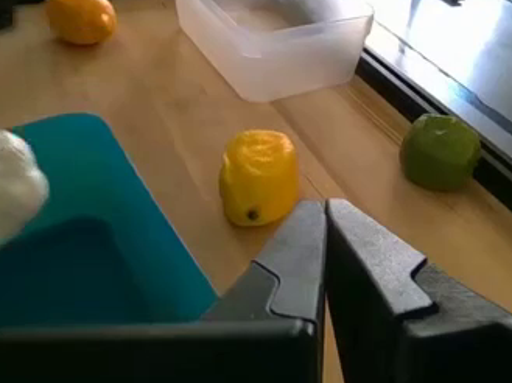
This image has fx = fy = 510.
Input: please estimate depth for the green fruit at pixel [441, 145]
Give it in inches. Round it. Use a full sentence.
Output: From the viewpoint of this photo, the green fruit at pixel [441, 145] is 13 inches away.
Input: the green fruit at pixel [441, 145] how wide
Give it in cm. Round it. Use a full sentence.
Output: Measured across, the green fruit at pixel [441, 145] comes to 5 centimetres.
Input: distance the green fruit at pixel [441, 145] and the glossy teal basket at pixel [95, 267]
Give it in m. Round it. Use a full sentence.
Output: Taking depth into account, the green fruit at pixel [441, 145] and the glossy teal basket at pixel [95, 267] are 0.22 metres apart.
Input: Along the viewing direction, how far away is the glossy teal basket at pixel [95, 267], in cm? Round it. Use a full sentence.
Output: The range from the camera to the glossy teal basket at pixel [95, 267] is 27 centimetres.
